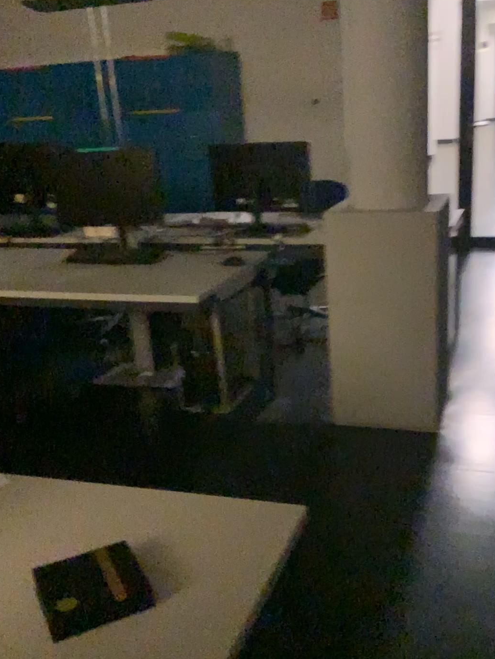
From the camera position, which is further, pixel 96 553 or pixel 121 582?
pixel 96 553

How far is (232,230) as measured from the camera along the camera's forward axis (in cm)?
401

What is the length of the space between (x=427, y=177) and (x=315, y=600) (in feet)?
6.63

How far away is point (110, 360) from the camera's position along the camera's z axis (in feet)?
14.4

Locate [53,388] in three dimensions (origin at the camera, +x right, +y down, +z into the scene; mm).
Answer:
(-1024, 314, 4097)

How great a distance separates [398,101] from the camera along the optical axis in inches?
121

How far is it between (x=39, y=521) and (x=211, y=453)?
1.87m

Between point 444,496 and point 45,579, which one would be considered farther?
point 444,496

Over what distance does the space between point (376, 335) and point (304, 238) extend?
0.85 m

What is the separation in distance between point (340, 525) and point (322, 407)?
3.37 ft

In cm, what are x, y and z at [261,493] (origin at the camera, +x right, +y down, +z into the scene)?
(5, 62, 290)

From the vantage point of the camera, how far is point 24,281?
337 cm

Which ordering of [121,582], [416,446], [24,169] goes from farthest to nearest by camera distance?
[24,169]
[416,446]
[121,582]

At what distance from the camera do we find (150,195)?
358 centimetres

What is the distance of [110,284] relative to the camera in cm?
318

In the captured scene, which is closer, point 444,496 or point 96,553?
point 96,553

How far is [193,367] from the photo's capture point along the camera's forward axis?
336 cm

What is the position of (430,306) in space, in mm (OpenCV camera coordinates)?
(745, -95, 3099)

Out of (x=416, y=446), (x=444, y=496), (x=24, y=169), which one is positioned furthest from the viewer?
(x=24, y=169)

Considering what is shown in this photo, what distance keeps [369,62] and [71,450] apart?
2.05 metres

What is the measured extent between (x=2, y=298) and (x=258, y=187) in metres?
1.44

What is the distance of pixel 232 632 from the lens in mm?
1092

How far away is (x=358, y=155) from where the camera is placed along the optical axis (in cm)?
311
